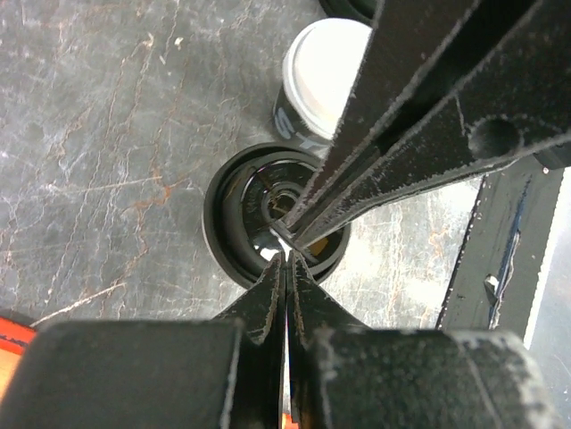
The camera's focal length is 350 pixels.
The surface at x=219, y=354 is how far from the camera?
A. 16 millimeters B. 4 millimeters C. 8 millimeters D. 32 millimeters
D

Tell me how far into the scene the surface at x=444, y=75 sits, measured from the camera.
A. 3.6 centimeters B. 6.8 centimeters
B

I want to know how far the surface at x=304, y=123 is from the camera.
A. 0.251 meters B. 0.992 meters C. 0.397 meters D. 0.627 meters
A

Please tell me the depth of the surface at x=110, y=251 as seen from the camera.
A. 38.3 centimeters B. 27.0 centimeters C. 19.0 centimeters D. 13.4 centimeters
B

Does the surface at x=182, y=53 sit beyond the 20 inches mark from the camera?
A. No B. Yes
A

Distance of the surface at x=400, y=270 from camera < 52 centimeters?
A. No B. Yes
B

